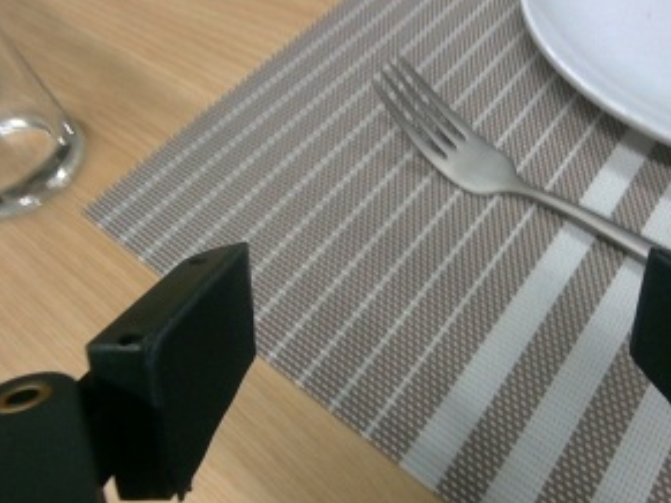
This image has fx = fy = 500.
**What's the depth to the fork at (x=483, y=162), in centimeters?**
roughly 18.0 cm

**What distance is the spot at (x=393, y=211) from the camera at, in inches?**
roughly 7.1 in

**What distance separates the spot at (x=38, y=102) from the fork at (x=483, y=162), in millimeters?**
roughly 165 mm

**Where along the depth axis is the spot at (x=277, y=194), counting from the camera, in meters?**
roughly 0.192 m

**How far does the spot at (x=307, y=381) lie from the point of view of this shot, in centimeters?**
roughly 15.2 cm

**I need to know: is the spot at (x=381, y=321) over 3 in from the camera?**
yes

